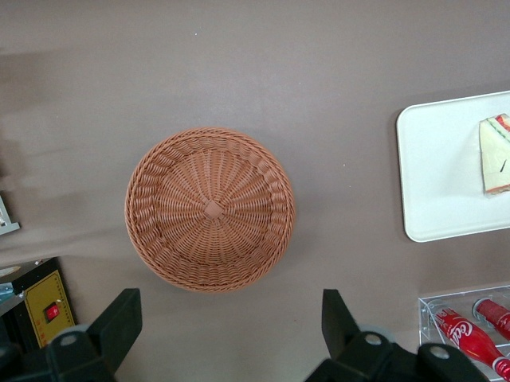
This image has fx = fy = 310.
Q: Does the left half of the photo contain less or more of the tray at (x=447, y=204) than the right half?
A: less
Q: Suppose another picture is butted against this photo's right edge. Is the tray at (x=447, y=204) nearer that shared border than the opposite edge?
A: yes
